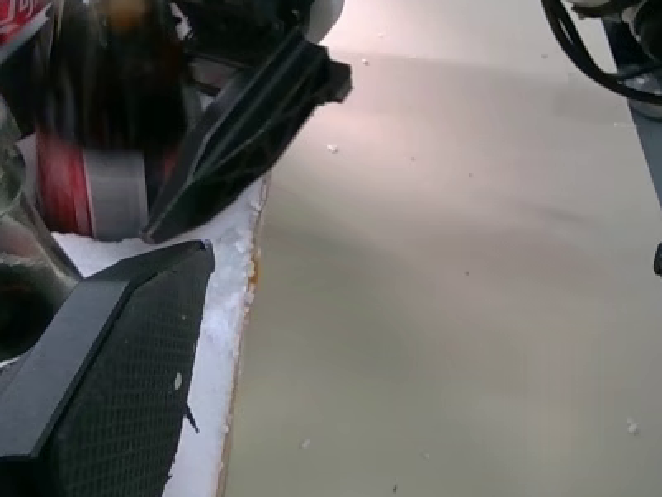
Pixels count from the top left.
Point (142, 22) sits 0.166 m from the camera.
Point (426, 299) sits 0.307 m from the camera.
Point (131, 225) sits 0.189 m from the camera.
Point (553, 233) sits 0.346 m from the camera.
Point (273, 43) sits 0.191 m from the camera.
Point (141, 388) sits 0.078 m from the camera.
